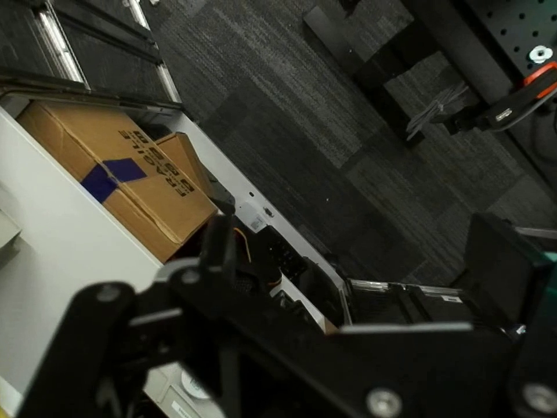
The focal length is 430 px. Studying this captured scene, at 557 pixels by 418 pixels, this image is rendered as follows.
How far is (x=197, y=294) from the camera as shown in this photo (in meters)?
0.11

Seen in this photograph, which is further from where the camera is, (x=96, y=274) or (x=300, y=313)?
(x=300, y=313)

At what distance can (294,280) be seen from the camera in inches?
47.46

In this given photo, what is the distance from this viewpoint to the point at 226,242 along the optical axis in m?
0.13

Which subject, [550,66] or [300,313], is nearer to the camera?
[550,66]

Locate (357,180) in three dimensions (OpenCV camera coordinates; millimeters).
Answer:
(314, -112, 1679)

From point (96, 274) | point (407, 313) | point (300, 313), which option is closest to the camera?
point (96, 274)

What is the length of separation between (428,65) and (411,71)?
0.07 m

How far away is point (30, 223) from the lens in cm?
61.2

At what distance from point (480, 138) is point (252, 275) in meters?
1.21

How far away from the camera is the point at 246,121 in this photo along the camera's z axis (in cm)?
166.2

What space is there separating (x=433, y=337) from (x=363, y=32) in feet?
5.38

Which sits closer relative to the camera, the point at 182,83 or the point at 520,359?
the point at 520,359

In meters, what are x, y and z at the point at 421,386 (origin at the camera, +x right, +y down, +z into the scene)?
(0.027, 0.033, 0.079)

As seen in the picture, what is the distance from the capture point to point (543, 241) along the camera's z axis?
1.65 meters

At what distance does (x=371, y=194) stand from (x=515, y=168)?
1.851ft

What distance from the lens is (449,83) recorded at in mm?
1594

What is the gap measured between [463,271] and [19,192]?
1589mm

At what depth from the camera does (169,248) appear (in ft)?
2.37

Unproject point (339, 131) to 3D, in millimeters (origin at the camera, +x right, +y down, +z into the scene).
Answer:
(235, -301, 1647)

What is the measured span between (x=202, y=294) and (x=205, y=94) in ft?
5.38

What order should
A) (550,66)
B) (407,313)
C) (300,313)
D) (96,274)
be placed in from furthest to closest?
(407,313) → (300,313) → (96,274) → (550,66)

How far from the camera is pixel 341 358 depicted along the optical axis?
0.245 feet
